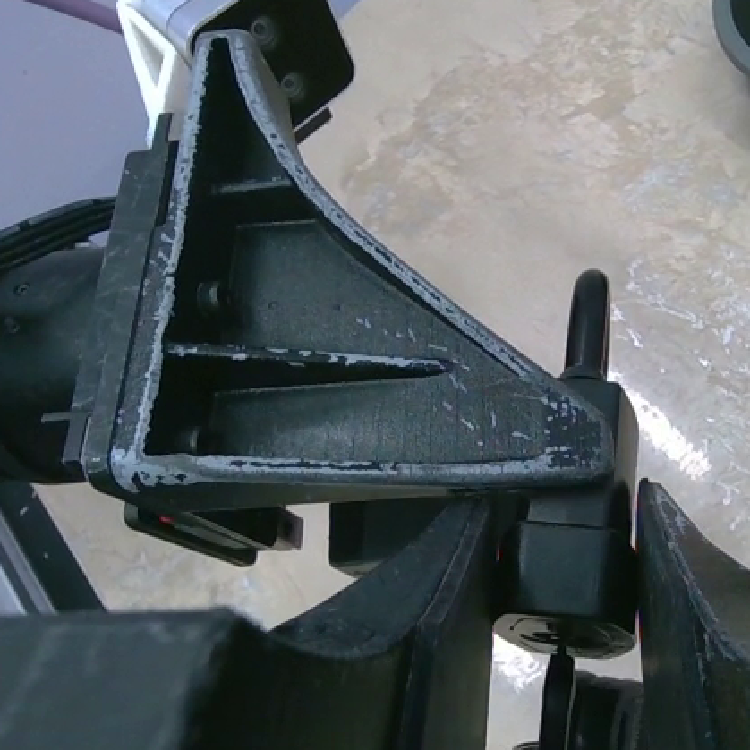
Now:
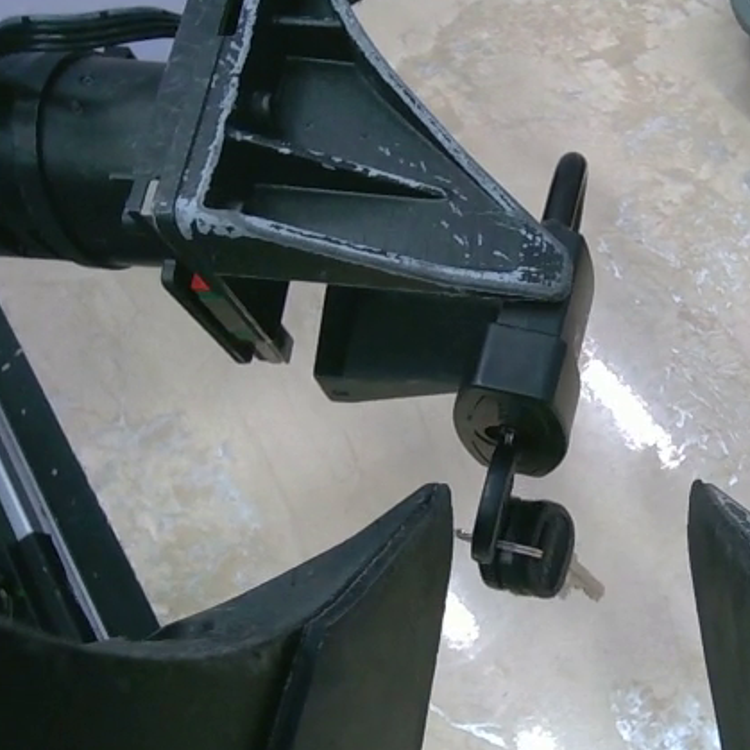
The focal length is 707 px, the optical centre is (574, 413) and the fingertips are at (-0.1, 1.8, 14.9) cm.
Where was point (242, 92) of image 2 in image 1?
[180, 293]
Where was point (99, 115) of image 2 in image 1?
[38, 328]
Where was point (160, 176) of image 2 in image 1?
[93, 418]
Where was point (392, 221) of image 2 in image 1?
[383, 413]
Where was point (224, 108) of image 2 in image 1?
[160, 320]
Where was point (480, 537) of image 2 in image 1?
out of view
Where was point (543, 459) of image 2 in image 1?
[609, 648]
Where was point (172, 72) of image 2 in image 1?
[109, 270]
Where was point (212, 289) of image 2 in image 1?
[183, 522]
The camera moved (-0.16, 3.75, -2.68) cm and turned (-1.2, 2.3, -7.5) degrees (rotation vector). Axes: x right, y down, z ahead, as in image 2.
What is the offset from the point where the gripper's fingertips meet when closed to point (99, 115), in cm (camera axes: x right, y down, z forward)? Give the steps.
In image 1: (38, 328)
Lens distortion: small
Corrected for the turn = (38, 328) rotated by (1.2, -2.3, 7.5) degrees = (7, 236)
Parallax in y = 236 − 115 = 121 px
Pixels from centre = 236 − 413 = -177 px
Depth = (focal length × move down − pixels from centre × move ahead) / parallax = (707 × 3.75 − (-177) × (-2.68)) / 121 = (2651.25 − 474.36) / 121 = 2176.89 / 121 = 18.0 cm
Right of the camera ≈ -12.3 cm
Down from the camera ≈ -7.7 cm
Offset = (right, down, depth) − fingertips = (-12.3, -7.7, 18.0) − (-0.1, 1.8, 14.9) = (-12.2, -9.5, 3.1) cm
Between the fingers? no
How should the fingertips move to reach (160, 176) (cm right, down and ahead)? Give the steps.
In image 1: (93, 418)
Lens distortion: small
Corrected for the turn = (93, 418) rotated by (1.2, -2.3, 7.5) degrees = (54, 337)
Parallax in y = 337 − 176 = 161 px
Pixels from centre = 337 − 413 = -76 px
Depth = (focal length × move down − pixels from centre × move ahead) / parallax = (707 × 3.75 − (-76) × (-2.68)) / 161 = (2651.25 − 203.68) / 161 = 2447.57 / 161 = 15.2 cm
Right of the camera = (x − centre x) × depth / focal length = (160 − 574) × 15.2 / 707 = -8.9 cm
Down from the camera = (y − centre y) × depth / focal length = (176 − 413) × 15.2 / 707 = -5.1 cm
Offset = (right, down, depth) − fingertips = (-8.9, -5.1, 15.2) − (-0.1, 1.8, 14.9) = (-8.8, -6.9, 0.3) cm
Between the fingers? no
